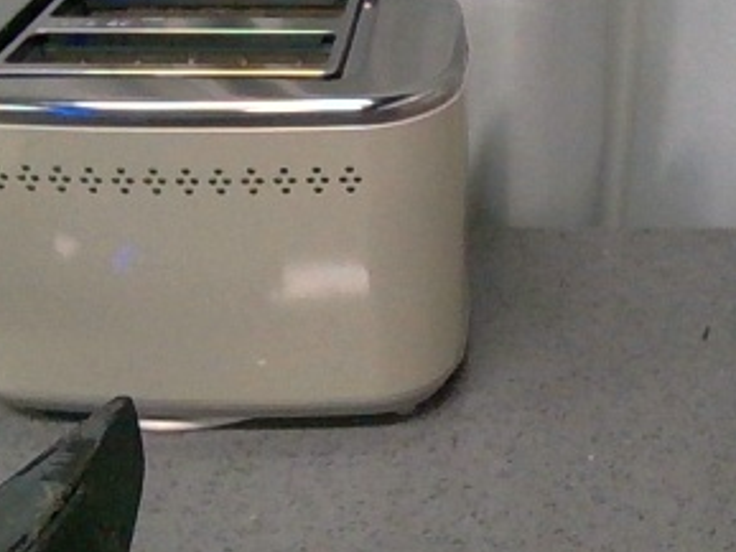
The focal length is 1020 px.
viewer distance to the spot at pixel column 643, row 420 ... 50.5cm
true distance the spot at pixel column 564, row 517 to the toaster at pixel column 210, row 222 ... 20.4cm
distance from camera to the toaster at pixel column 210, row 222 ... 43.6cm
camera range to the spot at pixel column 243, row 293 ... 45.8cm
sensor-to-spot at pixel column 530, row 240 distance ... 64.5cm
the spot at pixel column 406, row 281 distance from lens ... 45.8cm
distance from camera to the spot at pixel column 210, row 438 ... 51.3cm
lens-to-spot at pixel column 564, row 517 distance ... 45.7cm
